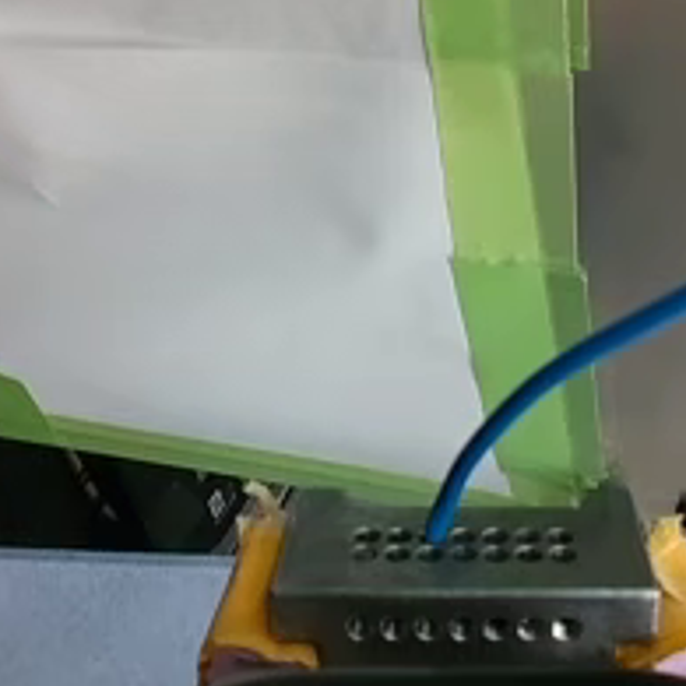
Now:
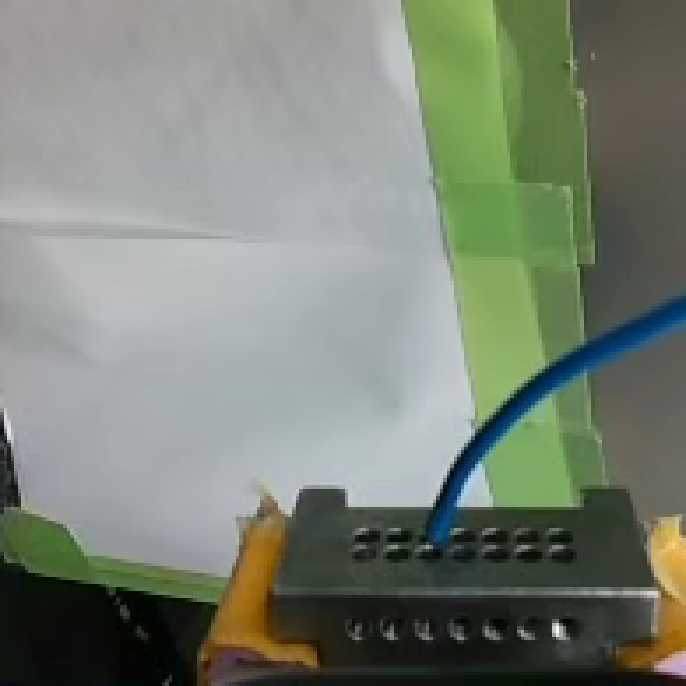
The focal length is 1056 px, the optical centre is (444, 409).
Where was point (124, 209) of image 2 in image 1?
[75, 15]
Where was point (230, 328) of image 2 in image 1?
[192, 156]
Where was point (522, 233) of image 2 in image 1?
[512, 34]
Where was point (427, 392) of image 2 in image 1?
[404, 226]
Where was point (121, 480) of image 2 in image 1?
[79, 332]
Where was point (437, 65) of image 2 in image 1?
out of view
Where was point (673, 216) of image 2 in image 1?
[679, 10]
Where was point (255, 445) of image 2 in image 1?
[219, 290]
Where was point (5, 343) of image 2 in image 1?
out of view
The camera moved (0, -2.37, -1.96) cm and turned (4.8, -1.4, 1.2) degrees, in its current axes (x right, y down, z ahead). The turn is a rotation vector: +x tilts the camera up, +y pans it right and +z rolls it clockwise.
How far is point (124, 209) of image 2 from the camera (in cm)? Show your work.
Match in image 1: (75, 15)
Lens distortion: small
Without the rotation = (75, 15) rotated by (-4.8, 1.4, -1.2) degrees = (106, 123)
Shift in y = 123 - 209 = -86 px
Pixels from centre = 123 - 409 = -286 px
Depth = (focal length * move down - pixels from centre * move ahead) / shift = (1056 * (-2.37) - (-286) * (-1.96)) / (-86) = (-2502.72 - 560.56) / (-86) = -3063.28 / (-86) = 35.6 cm
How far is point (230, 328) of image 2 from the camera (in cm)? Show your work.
Match in image 1: (192, 156)
Lens distortion: small
Without the rotation = (192, 156) rotated by (-4.8, 1.4, -1.2) degrees = (219, 254)
Shift in y = 254 - 328 = -74 px
Pixels from centre = 254 - 409 = -155 px
Depth = (focal length * move down - pixels from centre * move ahead) / shift = (1056 * (-2.37) - (-155) * (-1.96)) / (-74) = (-2502.72 - 303.8) / (-74) = -2806.52 / (-74) = 37.9 cm
